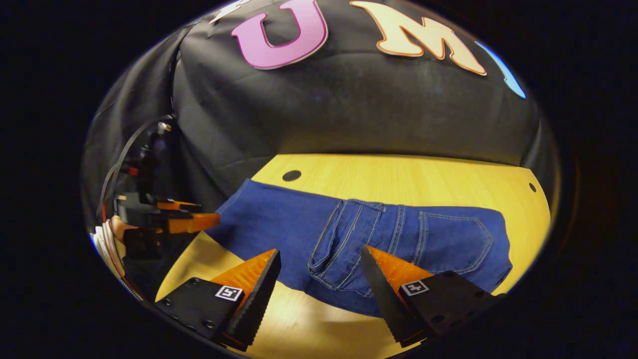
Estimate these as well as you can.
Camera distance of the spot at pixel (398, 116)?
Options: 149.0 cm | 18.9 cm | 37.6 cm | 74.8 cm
37.6 cm
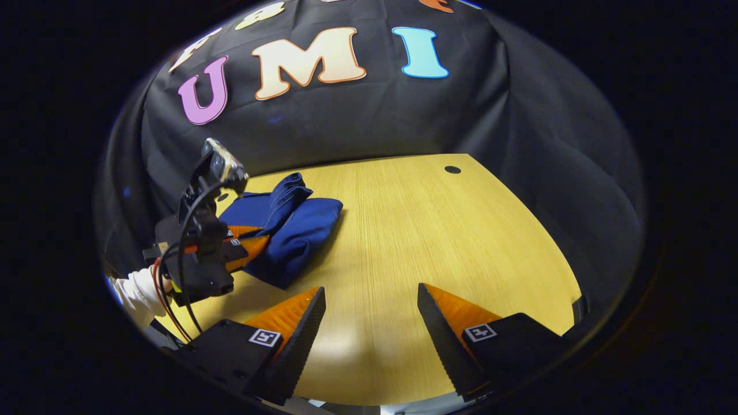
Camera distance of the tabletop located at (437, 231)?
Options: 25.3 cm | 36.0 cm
36.0 cm
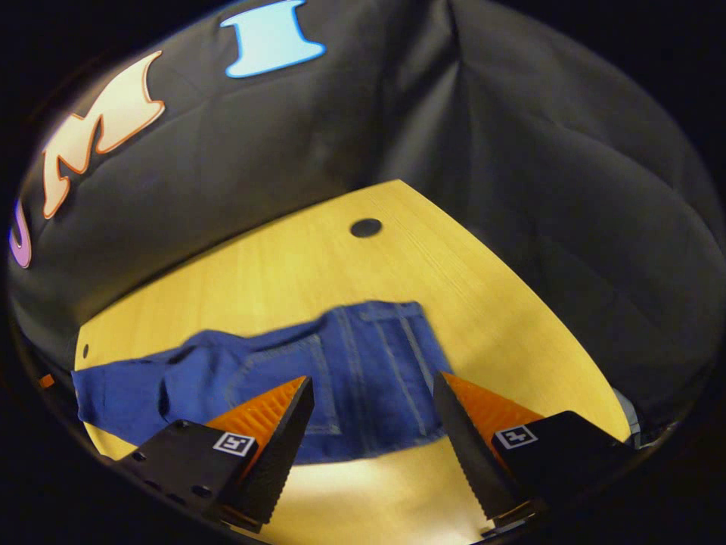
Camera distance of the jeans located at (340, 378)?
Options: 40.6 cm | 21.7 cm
21.7 cm
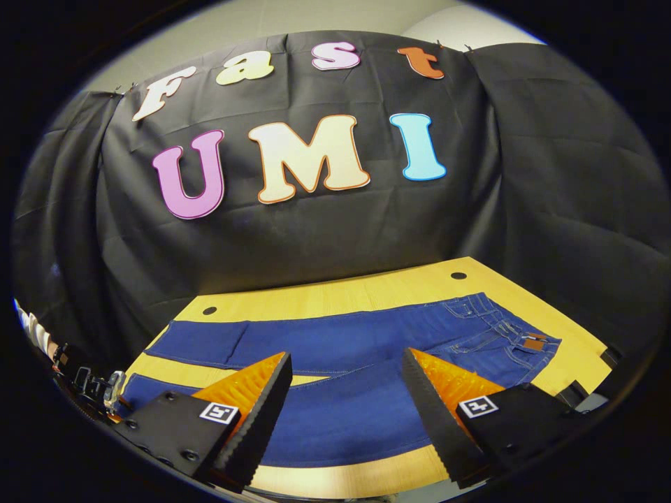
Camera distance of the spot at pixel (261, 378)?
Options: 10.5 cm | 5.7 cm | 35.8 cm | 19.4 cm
10.5 cm
